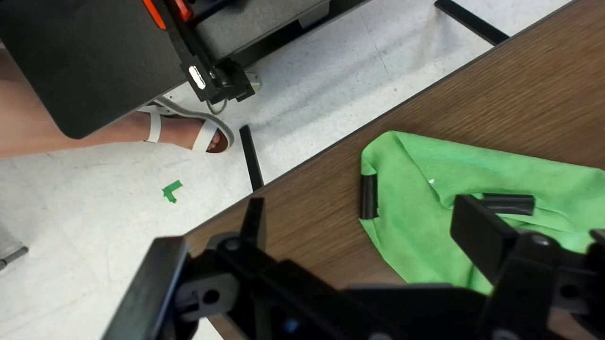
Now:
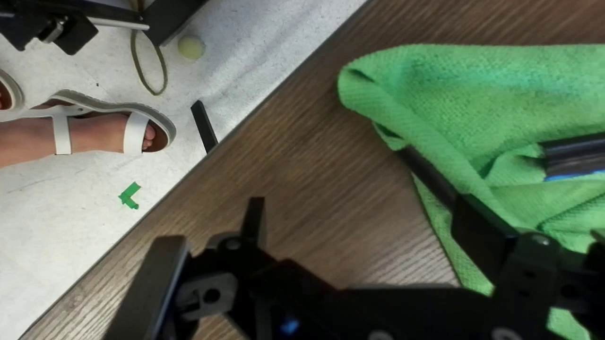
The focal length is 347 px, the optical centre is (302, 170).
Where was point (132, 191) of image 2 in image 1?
[174, 187]
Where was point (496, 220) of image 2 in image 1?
on the gripper
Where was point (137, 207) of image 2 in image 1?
[175, 201]
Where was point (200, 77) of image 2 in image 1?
[252, 107]
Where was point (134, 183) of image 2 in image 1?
[178, 181]
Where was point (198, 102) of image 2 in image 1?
[246, 126]
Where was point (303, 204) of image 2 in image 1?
[342, 199]
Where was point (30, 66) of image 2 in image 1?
hidden
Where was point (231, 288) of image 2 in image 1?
on the gripper
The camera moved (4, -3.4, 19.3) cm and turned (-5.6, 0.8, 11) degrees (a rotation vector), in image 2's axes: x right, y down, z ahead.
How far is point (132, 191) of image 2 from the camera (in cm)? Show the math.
Same point in image 1: (174, 187)
Lens distortion: small
Without the rotation = (174, 187) rotated by (5.6, -0.8, -11) degrees = (171, 178)
Parallax in x = 171 − 132 = 39 px
Pixels from centre = 171 − 302 = -131 px
Depth = (focal length × move right − pixels from centre × move ahead) / parallax = (347 × 4 − (-131) × 19.3) / 39 = (1388 − (-2528.3)) / 39 = 3916.3 / 39 = 100.4 cm
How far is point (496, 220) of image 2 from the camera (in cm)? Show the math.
Same point in image 1: it moves with the camera, so can't triangulate
Depth by eye ≈ 13.2 cm
